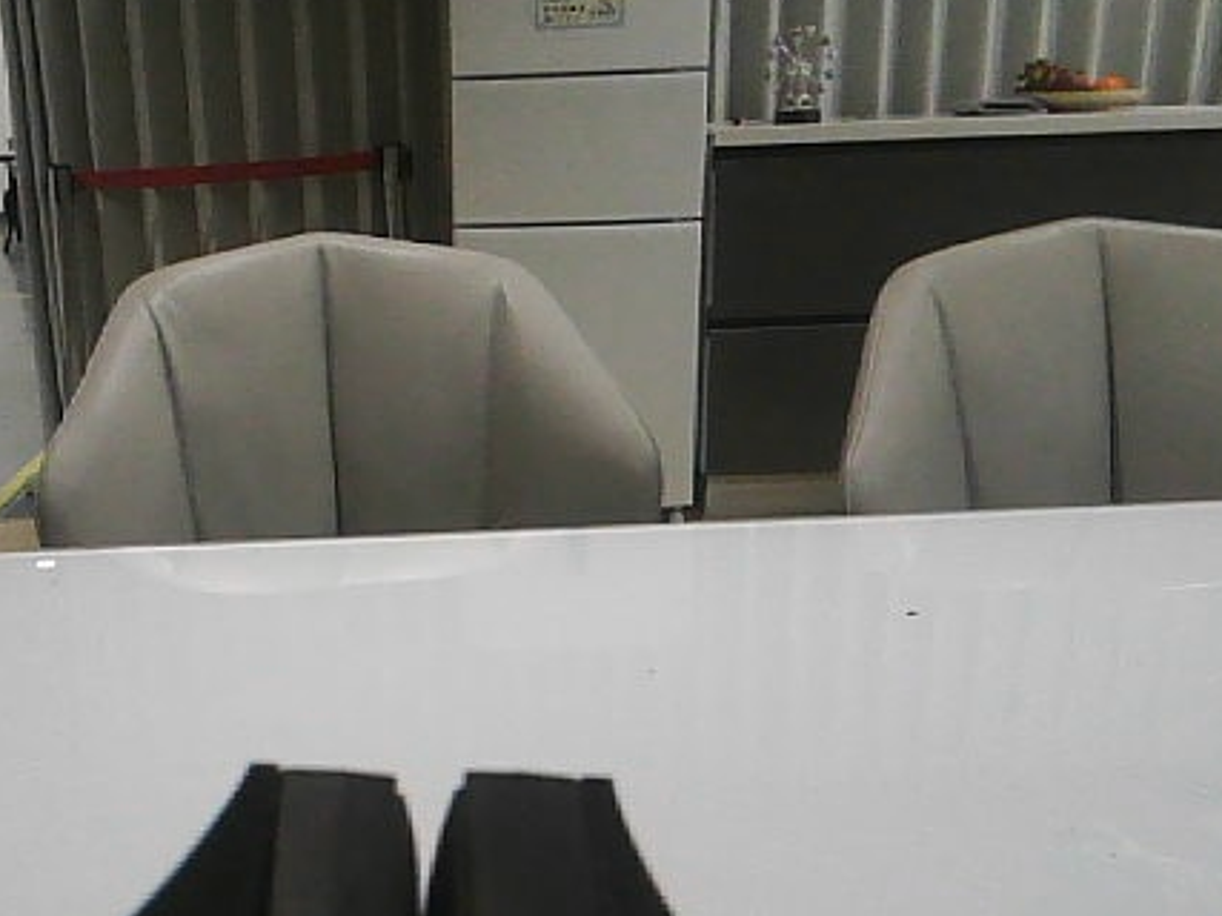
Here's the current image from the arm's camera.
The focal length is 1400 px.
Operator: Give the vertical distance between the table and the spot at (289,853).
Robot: 21.6 cm.
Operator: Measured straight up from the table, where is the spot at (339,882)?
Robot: 21.5 cm.
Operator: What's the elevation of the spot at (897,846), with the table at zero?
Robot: 0.0 cm.
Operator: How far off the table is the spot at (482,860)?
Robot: 21.6 cm.
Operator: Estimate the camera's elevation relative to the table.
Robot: 26.7 cm.
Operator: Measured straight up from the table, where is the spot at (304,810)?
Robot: 21.6 cm.
